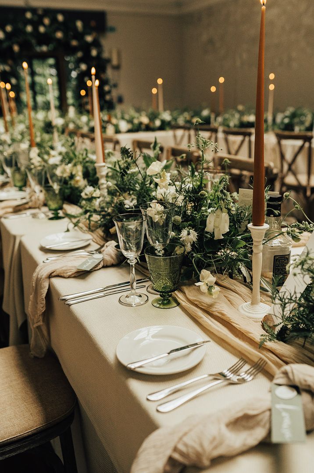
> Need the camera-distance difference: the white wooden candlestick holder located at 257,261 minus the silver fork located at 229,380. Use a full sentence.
The white wooden candlestick holder located at 257,261 sits deeper in the scene than the silver fork located at 229,380, by 16 centimetres.
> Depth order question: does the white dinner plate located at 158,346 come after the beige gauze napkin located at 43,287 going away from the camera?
no
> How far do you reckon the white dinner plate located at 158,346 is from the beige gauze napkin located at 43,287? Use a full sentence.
The white dinner plate located at 158,346 and the beige gauze napkin located at 43,287 sit about 39 centimetres from each other.
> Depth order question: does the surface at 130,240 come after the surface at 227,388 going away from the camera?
yes
